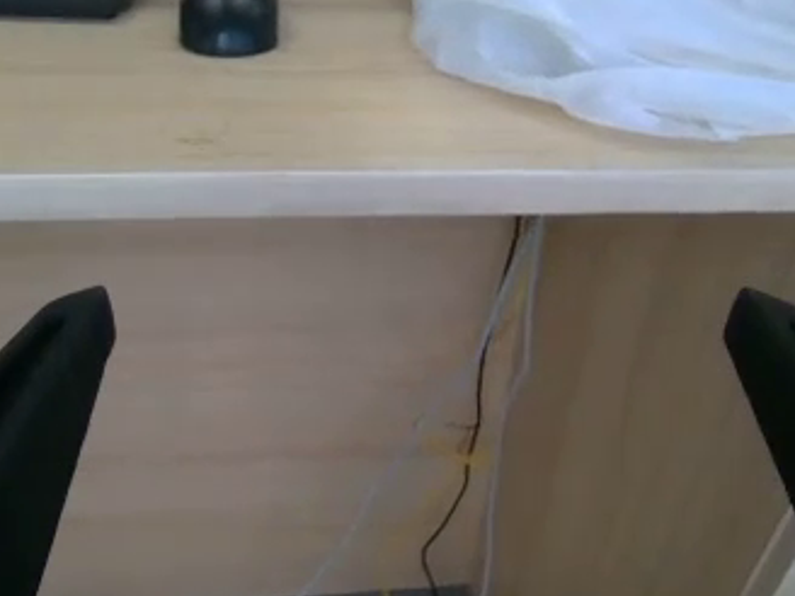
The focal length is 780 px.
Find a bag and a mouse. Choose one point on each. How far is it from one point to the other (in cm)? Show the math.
Bag: at (764, 13), depth ~ 30.7 cm
Mouse: at (231, 3), depth ~ 39.2 cm
Difference in the image plane ~ 23.0 cm
Depth difference = 39.2 - 30.7 = 8.5 cm
Straight-line distance = sqrt(difference in the image plane**2 + depth difference**2) = sqrt(23.0**2 + 8.5**2) = 24.5 cm
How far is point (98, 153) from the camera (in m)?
0.31
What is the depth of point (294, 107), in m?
0.35
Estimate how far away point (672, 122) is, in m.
0.33
